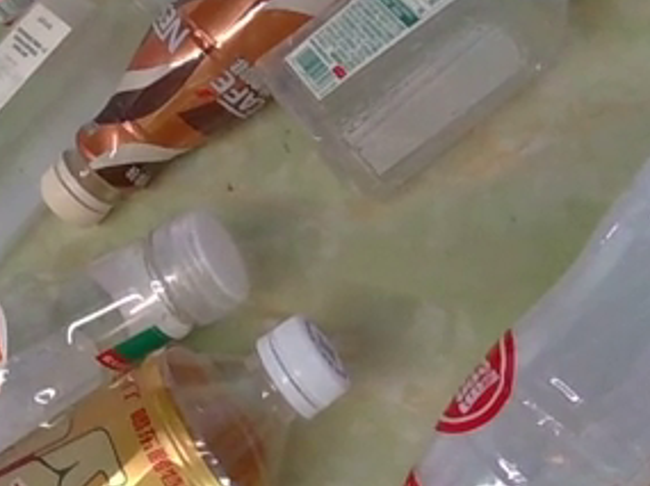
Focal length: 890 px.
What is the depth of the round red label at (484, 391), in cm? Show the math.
Physical size ≈ 2.8 cm
Edge pixels: (453, 433), (514, 353)
Size in pixels = sqrt((514 - 453)^2 + (433 - 353)^2) = 101 px
Distance from the camera = focal length * physical size / size in pixels = 890 * 2.8 / 101 = 24.7 cm
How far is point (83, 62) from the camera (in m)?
0.400
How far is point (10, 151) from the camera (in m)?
0.395
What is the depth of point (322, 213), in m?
0.358
